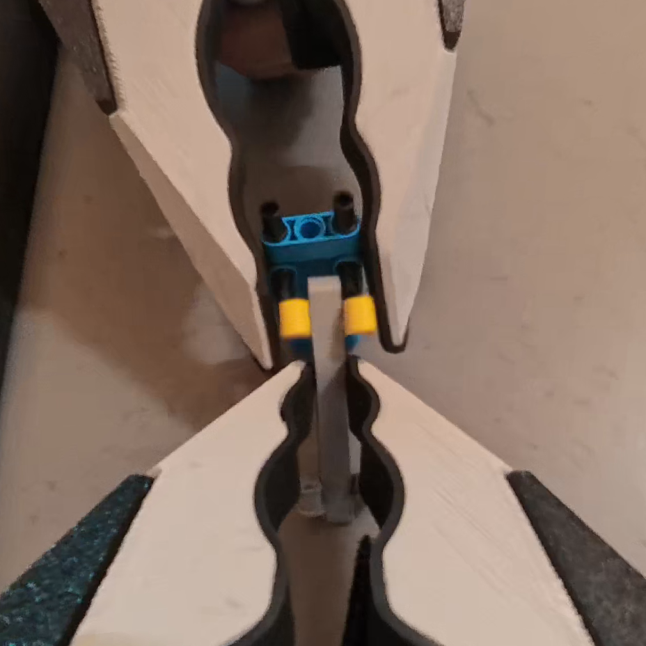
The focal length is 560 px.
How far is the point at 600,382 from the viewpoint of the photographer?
6.70 inches

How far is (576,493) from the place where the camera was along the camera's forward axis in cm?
15.5

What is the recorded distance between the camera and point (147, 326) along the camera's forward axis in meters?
0.199

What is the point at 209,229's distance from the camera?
0.422 ft

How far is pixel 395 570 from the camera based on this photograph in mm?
72

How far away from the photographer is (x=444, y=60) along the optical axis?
13.1 centimetres

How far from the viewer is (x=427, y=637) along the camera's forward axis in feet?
0.203
